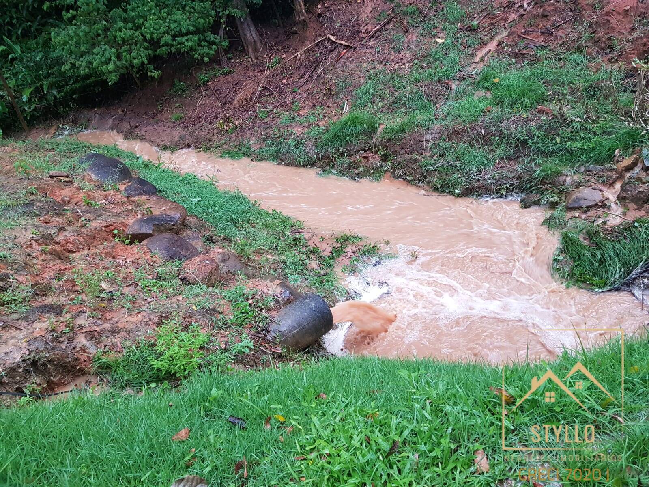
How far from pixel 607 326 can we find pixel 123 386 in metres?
4.89

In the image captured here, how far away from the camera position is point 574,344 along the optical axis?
439 centimetres

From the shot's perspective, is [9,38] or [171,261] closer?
[171,261]

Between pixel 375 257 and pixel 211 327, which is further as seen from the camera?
pixel 375 257

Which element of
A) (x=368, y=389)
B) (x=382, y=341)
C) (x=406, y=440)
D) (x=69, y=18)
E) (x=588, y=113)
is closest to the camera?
(x=406, y=440)

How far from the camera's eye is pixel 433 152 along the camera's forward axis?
8.65 m

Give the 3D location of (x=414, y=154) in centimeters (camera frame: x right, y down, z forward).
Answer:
(182, -181, 877)

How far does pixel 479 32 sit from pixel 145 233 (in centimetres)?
933

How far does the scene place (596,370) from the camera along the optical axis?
2533mm

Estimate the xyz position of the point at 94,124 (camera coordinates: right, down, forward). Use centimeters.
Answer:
(-697, -360, 1312)

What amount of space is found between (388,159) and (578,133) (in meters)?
3.45

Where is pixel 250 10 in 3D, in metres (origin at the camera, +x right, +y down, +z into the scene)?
(-2.39, -7.48, 13.91)

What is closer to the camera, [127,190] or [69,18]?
[127,190]

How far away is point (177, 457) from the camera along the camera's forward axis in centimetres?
219

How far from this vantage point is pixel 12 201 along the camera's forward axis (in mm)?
5418

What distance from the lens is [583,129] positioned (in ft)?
25.2

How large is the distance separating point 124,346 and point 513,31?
1051 centimetres

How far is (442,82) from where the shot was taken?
9961 millimetres

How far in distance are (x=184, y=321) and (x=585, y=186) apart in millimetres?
6238

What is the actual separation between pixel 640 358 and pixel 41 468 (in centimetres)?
332

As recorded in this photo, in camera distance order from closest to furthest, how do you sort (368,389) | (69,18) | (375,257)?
(368,389) < (375,257) < (69,18)

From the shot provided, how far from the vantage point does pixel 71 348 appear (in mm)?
3527

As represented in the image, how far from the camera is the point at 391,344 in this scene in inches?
187
